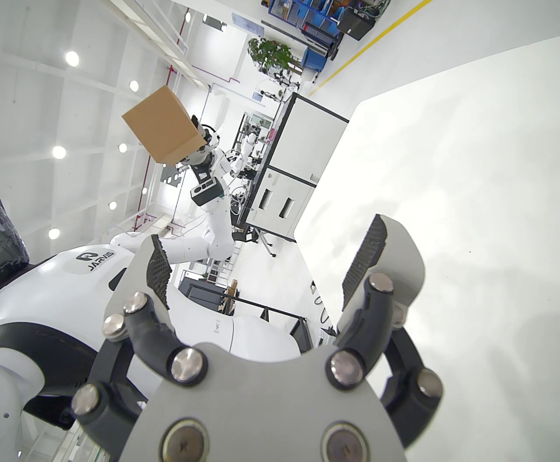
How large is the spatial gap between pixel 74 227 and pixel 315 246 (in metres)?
5.53

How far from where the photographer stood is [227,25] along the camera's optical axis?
201.35 inches

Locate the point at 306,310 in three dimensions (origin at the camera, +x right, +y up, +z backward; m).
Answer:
(0.323, -0.807, -1.906)

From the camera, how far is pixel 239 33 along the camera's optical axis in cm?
520.4

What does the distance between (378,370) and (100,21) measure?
17.164 ft

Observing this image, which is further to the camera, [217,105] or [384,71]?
[217,105]

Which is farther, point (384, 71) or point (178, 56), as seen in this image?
point (178, 56)

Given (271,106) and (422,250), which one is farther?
(271,106)

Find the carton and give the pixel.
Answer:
(163, 125)

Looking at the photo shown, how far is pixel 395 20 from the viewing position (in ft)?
6.96

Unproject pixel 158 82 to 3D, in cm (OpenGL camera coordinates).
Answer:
(-283.5, 358.3, -519.6)

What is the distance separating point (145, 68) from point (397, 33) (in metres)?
5.00

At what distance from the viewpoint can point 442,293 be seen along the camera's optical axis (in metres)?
0.28

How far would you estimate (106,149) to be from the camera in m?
4.35

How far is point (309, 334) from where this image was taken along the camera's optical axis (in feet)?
5.53

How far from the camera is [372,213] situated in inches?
19.30

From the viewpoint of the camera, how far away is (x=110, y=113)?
13.435ft

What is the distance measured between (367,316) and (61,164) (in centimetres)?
515.1
